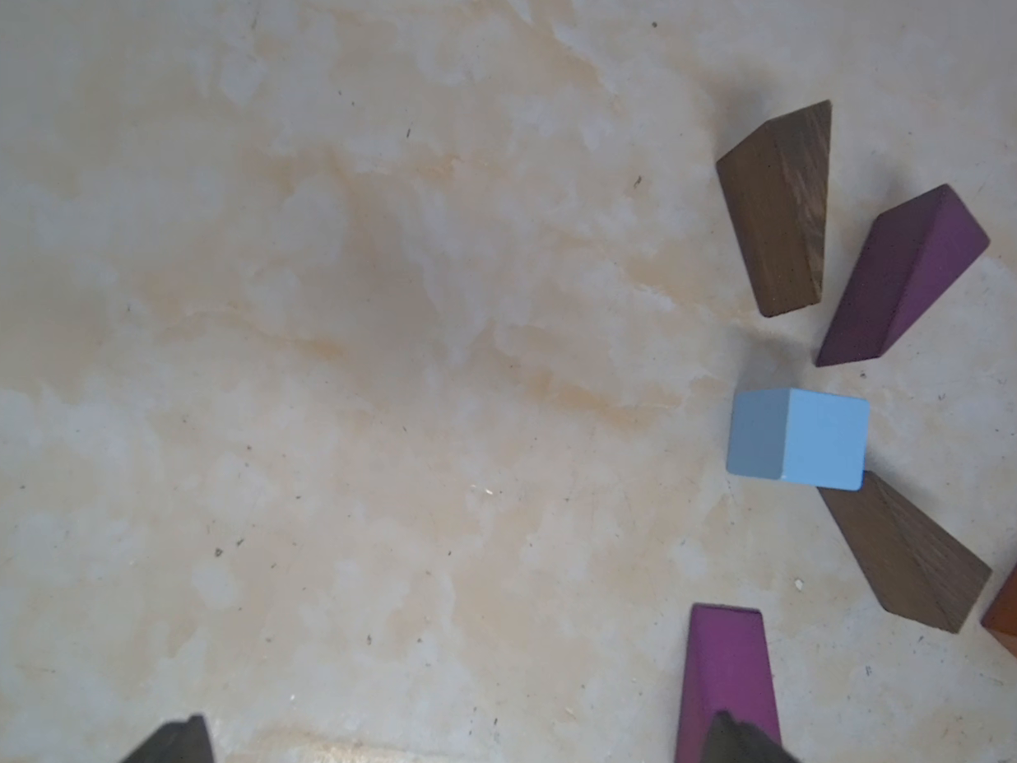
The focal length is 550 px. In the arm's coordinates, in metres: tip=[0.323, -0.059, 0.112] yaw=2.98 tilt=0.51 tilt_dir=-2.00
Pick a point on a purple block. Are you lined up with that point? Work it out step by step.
Purple block: at (924, 247)
Going straight down, the gripper lands at: (398, 586)
Error right in the image: about 0.178 m
Error up in the image: about 0.111 m
Image right, in the arm's axes = (cos(yaw), sin(yaw)) = (cos(2.98), sin(2.98)) = (-0.987, 0.161)
Image up, in the arm's axes = (-sin(yaw), cos(yaw)) = (-0.161, -0.987)
Move = error right * image right + error up * image up = 0.178 * (-0.987, 0.161) + 0.111 * (-0.161, -0.987) = (-0.194, -0.081) m
New position = tip + move = (0.323, -0.059) + (-0.194, -0.081) = (0.129, -0.140) m
Distance to move = sqrt((-0.194)^2 + (-0.081)^2) = 0.210 m
Lined up (within 0.02 m)? 0.210 >= 0.02, so no
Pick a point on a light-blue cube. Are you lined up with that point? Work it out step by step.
Light-blue cube: at (797, 432)
Going straight down, the gripper lands at: (398, 586)
Error right in the image: about 0.131 m
Error up in the image: about 0.051 m
Image right, in the arm's axes = (cos(yaw), sin(yaw)) = (cos(2.98), sin(2.98)) = (-0.987, 0.161)
Image up, in the arm's axes = (-sin(yaw), cos(yaw)) = (-0.161, -0.987)
Move = error right * image right + error up * image up = 0.131 * (-0.987, 0.161) + 0.051 * (-0.161, -0.987) = (-0.138, -0.029) m
New position = tip + move = (0.323, -0.059) + (-0.138, -0.029) = (0.185, -0.088) m
Distance to move = sqrt((-0.138)^2 + (-0.029)^2) = 0.141 m
Lined up (within 0.02 m)? 0.141 >= 0.02, so no
